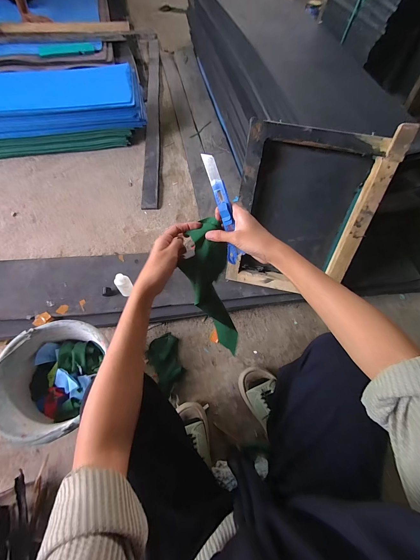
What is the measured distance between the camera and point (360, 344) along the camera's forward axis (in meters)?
0.29

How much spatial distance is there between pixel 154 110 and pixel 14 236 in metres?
0.89

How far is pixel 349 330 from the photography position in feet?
0.99

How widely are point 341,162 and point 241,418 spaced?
0.67 meters

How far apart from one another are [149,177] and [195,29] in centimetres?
115.6

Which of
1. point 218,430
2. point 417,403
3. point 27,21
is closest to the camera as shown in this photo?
point 417,403

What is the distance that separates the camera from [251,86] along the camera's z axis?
828 millimetres

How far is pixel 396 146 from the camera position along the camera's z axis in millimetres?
482

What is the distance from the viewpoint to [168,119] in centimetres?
118.3

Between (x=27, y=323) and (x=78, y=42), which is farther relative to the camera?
(x=78, y=42)

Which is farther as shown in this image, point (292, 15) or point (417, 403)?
point (292, 15)

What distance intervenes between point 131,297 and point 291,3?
140.3 cm

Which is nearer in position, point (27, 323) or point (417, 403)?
point (417, 403)

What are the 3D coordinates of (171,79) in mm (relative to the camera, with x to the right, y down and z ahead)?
(-216, -1142, 1374)

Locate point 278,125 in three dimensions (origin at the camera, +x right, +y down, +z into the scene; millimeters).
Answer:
(146, -331, 518)

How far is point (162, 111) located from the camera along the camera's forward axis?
48.13 inches

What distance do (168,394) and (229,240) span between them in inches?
19.14

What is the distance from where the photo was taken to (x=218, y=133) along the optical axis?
114.3cm

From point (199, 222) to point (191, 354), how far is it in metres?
0.44

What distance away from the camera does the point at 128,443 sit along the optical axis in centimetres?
30.0

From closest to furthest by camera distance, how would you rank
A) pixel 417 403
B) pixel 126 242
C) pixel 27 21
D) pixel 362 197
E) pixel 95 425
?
1. pixel 417 403
2. pixel 95 425
3. pixel 362 197
4. pixel 126 242
5. pixel 27 21

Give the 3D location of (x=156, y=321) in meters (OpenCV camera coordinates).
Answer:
(-0.159, 0.121, 0.730)

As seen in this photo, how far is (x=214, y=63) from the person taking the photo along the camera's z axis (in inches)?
46.43
